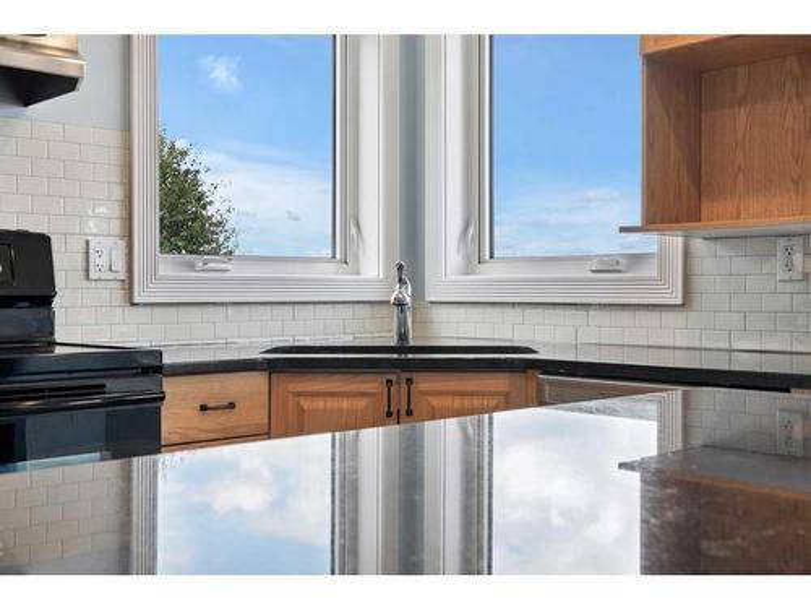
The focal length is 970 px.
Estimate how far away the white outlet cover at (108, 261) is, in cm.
302.7
